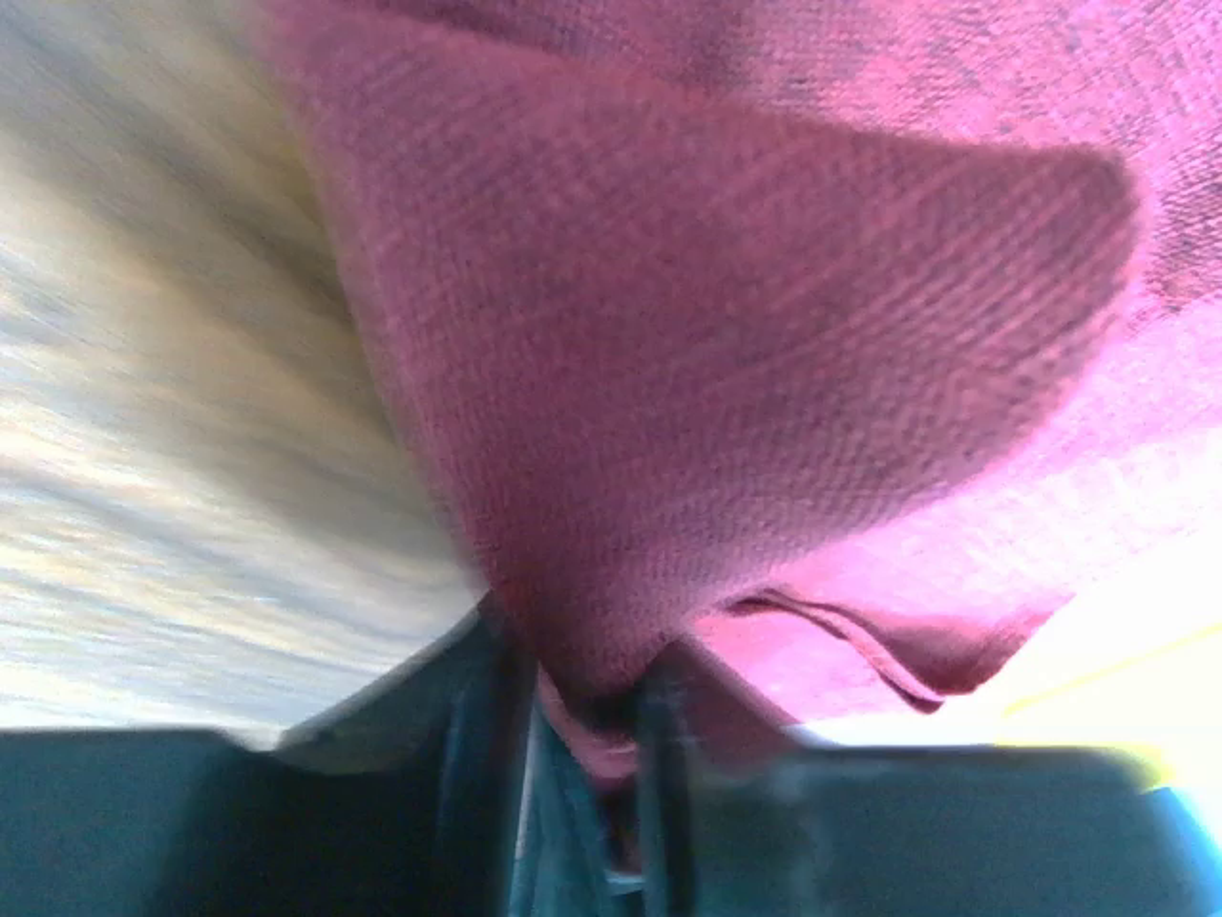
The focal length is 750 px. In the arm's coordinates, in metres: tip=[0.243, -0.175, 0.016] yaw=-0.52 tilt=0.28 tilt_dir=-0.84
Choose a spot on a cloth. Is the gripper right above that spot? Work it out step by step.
Cloth: at (791, 323)
Where the gripper would land: (576, 567)
Error right in the picture ≈ 0.025 m
Error up in the picture ≈ 0.073 m
Picture right, in the arm's axes = (cos(yaw), sin(yaw)) = (cos(-0.52), sin(-0.52)) = (0.868, -0.497)
Picture up, in the arm's axes = (-sin(yaw), cos(yaw)) = (0.497, 0.868)
Move = error right · picture right + error up · picture up = 0.025 · (0.868, -0.497) + 0.073 · (0.497, 0.868) = (0.058, 0.051) m
Goal = tip + move = (0.243, -0.175) + (0.058, 0.051) = (0.301, -0.124) m
Length of the move = √(0.058² + 0.051²) = 0.077 m
Lined up (within 0.02 m)? 0.077 ≥ 0.02, so no
